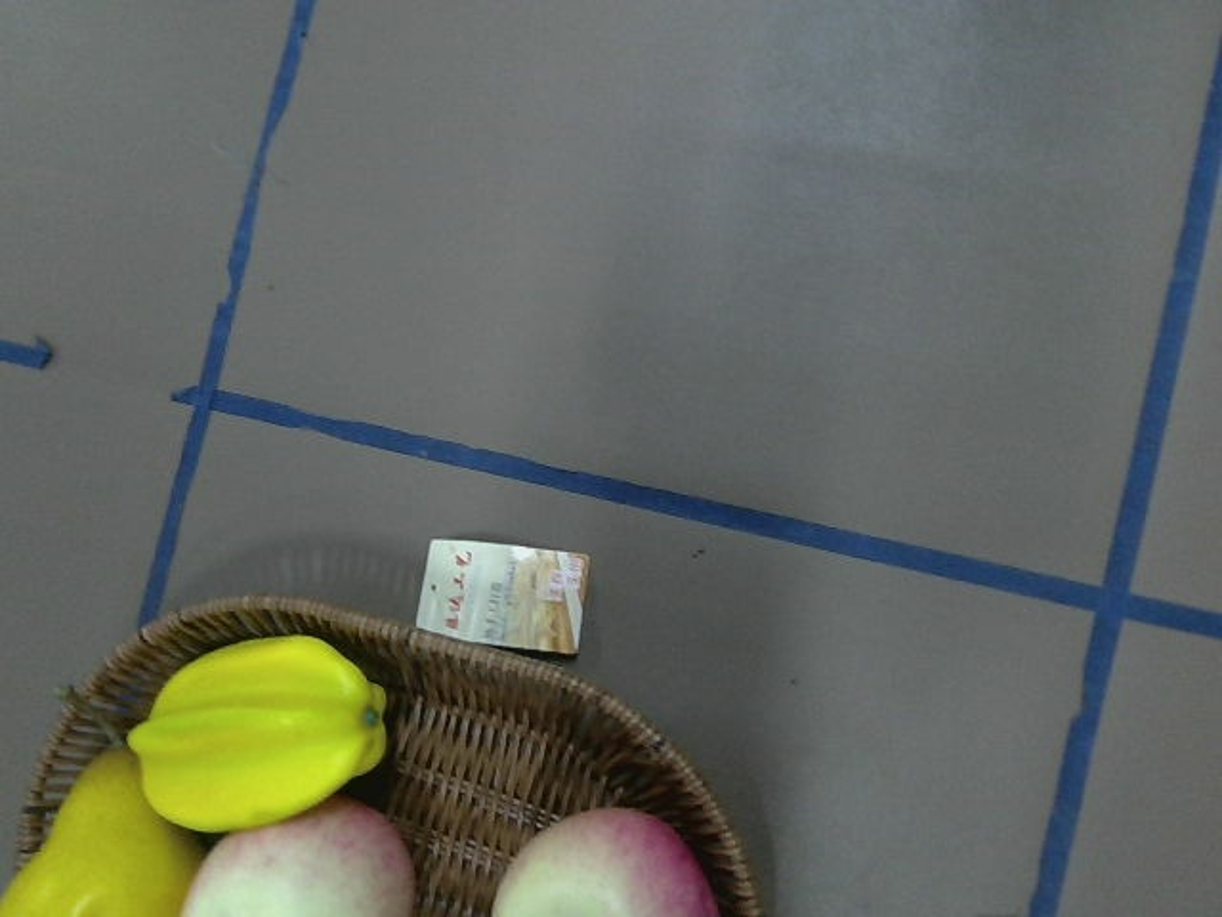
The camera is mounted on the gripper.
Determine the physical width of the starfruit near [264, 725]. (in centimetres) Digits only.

9.2

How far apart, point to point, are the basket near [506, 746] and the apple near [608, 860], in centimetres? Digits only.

8.3

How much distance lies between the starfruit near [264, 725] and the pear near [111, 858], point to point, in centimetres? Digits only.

8.6

